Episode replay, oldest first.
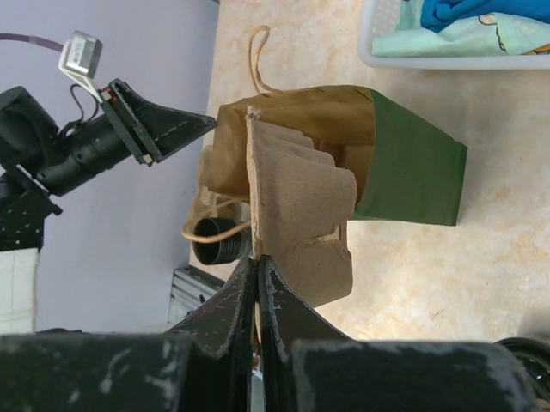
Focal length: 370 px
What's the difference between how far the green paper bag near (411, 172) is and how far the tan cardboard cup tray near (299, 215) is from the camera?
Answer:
23.2 centimeters
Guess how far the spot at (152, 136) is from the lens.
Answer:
41.9 centimeters
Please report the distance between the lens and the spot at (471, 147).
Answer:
50.9 centimeters
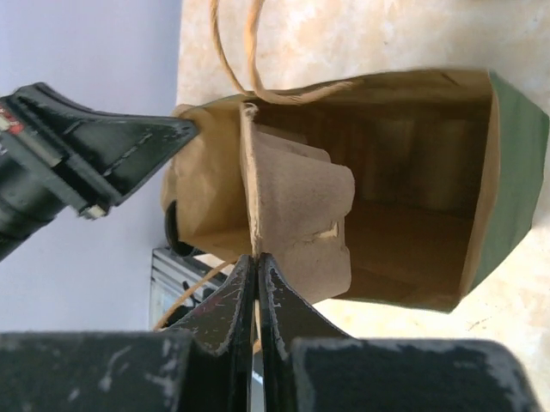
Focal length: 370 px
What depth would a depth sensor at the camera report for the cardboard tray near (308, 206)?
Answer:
16.2 centimeters
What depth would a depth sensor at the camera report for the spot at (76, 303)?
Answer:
77.4 centimeters
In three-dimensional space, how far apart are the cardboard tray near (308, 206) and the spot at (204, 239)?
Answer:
15.9 centimeters
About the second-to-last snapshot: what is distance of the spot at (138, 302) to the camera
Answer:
95.1 centimeters
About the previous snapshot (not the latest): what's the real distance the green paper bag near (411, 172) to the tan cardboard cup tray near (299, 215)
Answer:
27.0 centimeters
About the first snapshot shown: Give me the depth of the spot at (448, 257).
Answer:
52.5 centimeters
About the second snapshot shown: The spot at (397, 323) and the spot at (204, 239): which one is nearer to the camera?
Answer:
the spot at (204, 239)
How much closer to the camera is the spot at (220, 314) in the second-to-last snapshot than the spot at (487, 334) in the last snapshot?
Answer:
32.1 centimeters
